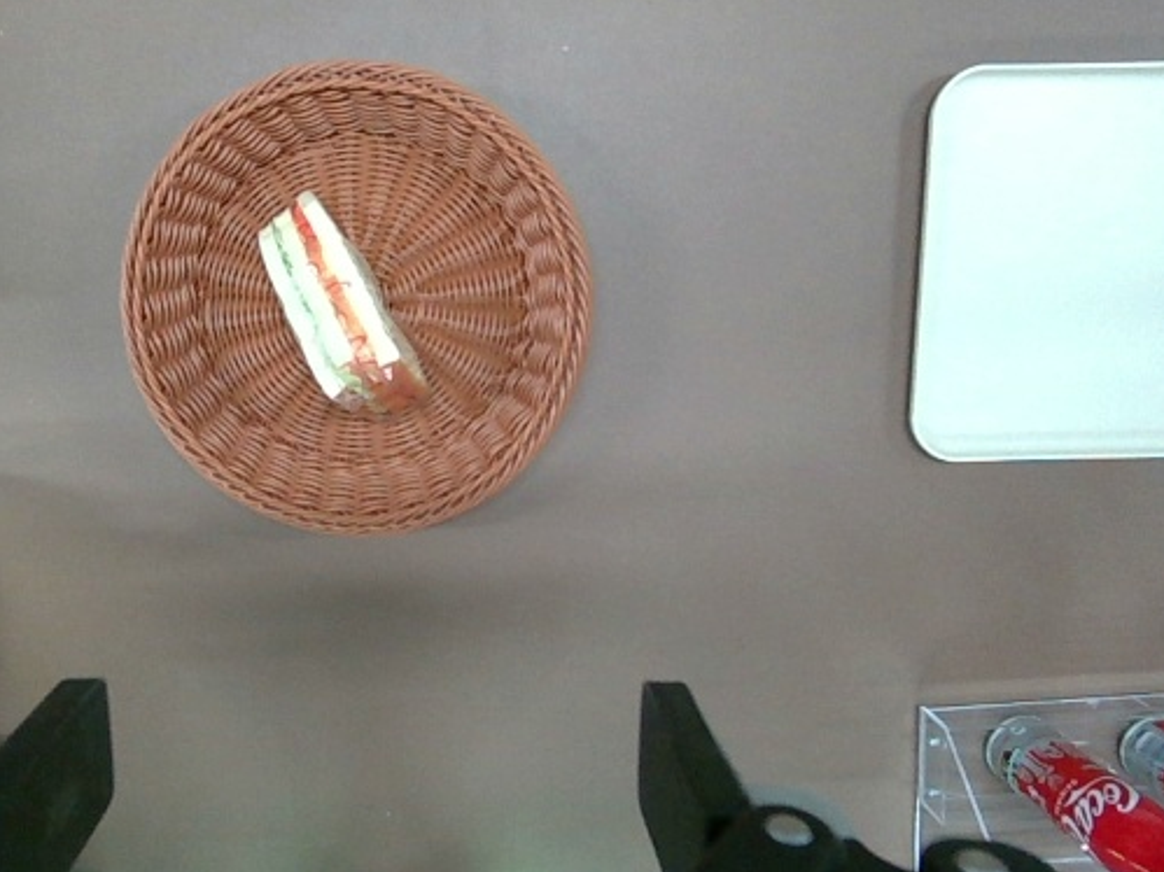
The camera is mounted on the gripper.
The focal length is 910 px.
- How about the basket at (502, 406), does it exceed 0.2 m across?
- yes
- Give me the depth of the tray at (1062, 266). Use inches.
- 24.2 in
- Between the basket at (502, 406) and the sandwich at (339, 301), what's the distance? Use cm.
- 14.3 cm
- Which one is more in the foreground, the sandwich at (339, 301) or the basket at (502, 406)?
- the sandwich
